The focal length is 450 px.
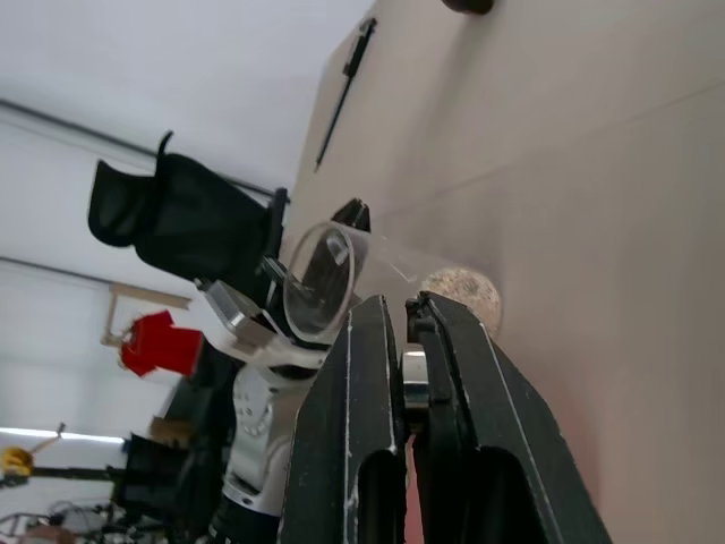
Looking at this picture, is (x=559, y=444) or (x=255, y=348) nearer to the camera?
(x=559, y=444)

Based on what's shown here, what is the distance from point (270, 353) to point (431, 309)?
223 mm

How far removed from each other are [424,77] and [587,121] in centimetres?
24.8

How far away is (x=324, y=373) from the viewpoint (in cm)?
7.3

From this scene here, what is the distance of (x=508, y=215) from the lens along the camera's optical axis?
11.52 inches

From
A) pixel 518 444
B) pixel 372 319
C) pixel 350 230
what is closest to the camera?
pixel 518 444

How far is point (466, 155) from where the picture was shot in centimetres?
35.7

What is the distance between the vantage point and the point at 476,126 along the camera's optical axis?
357 millimetres

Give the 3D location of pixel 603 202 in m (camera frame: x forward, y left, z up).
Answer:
(0.230, -0.128, 0.035)

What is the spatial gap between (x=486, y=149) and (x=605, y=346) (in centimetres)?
18.2

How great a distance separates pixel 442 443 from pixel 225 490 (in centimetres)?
35.4

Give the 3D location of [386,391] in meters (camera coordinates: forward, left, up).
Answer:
(0.065, -0.004, -0.018)

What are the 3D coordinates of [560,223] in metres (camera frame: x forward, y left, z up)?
(0.251, -0.115, 0.026)

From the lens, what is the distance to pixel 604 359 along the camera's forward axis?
0.673 feet

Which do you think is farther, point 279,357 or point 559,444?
point 279,357

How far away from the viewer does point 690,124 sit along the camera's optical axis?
0.661 feet

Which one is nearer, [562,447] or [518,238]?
[562,447]

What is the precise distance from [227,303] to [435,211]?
0.190 meters

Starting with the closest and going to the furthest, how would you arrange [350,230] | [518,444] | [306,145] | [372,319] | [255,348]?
1. [518,444]
2. [372,319]
3. [350,230]
4. [255,348]
5. [306,145]

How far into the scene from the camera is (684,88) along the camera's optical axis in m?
0.208

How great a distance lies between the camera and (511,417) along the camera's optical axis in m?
0.061

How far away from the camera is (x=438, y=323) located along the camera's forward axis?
82mm

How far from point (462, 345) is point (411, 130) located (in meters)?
0.414
